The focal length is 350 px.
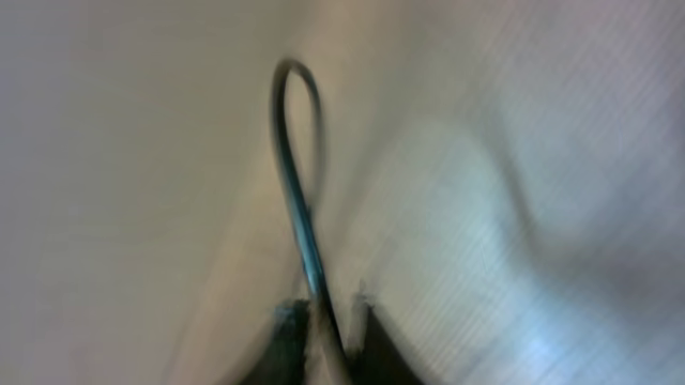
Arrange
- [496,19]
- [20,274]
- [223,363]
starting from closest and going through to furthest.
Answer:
[496,19] → [20,274] → [223,363]

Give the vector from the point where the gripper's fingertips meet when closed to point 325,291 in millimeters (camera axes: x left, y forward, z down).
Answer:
(11, 190, 48)

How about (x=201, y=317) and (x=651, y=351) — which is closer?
(x=651, y=351)

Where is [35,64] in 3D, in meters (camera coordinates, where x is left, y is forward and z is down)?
(0.176, 0.200, -0.073)

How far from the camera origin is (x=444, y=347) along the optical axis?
0.722ft

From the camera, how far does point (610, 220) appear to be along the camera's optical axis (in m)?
0.167

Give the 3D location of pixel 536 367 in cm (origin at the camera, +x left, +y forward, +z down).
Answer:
(-10.7, 18.6, 9.6)

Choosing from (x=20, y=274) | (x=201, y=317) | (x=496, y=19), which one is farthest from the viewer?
(x=201, y=317)

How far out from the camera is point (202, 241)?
0.361 meters

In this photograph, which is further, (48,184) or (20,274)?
(20,274)

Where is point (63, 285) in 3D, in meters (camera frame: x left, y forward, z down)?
(0.232, 0.289, 0.079)

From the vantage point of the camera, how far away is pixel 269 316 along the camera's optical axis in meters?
0.330

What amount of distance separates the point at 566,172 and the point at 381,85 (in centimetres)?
13.3

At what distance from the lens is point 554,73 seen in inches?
7.22

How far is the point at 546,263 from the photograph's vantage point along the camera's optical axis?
0.606 ft

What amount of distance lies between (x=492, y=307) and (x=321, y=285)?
13.5 centimetres

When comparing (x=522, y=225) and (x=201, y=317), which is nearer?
(x=522, y=225)

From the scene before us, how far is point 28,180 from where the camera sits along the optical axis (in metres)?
0.230

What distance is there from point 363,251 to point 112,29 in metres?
0.220

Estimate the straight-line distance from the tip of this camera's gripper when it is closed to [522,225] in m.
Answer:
0.142

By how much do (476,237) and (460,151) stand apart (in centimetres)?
5.4

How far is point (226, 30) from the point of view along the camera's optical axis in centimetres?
25.6

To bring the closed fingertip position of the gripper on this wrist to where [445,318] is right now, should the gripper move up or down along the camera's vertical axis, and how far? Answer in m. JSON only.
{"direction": "down", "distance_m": 0.046}

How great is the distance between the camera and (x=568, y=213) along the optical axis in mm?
179

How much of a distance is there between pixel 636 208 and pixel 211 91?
0.920 feet

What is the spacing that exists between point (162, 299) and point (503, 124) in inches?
14.60

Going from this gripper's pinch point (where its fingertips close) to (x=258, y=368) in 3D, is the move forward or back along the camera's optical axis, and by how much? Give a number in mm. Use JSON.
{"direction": "back", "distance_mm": 36}
